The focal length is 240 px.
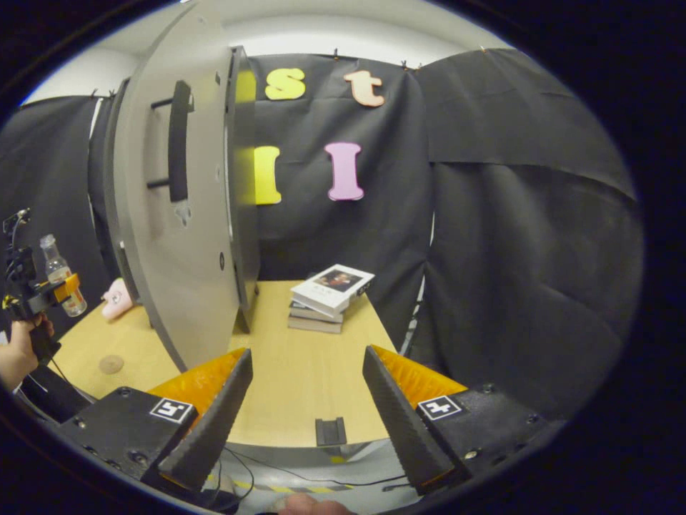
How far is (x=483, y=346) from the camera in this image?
2.530ft

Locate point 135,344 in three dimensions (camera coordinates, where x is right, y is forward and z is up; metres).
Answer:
(-0.604, 0.419, -0.300)

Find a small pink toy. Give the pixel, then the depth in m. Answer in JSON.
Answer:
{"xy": [114, 299], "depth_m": 0.473}

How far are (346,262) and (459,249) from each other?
1.699 feet

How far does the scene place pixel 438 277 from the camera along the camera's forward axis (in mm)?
1053

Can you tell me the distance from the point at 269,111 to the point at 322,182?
47.9 centimetres

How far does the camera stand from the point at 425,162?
961 mm

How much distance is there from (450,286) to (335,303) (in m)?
0.654

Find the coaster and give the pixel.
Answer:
[111,363]

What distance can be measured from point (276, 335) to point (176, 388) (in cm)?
56.6

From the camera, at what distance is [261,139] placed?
83.1 cm

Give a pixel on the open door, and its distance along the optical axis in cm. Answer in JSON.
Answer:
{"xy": [171, 214], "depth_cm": 19.0}

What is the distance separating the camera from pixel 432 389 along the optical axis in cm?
9.1

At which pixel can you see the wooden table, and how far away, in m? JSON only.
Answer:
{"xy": [300, 379], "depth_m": 0.464}

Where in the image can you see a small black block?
(331, 430)

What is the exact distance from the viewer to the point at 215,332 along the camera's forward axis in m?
0.312

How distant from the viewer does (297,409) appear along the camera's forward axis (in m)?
0.379

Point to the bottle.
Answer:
(61, 275)

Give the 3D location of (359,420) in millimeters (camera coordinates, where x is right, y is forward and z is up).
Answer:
(57, 364, -385)

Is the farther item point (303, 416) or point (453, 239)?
point (453, 239)

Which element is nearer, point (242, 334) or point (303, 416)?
point (303, 416)

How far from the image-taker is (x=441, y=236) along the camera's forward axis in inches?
39.50

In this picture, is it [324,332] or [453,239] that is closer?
[324,332]
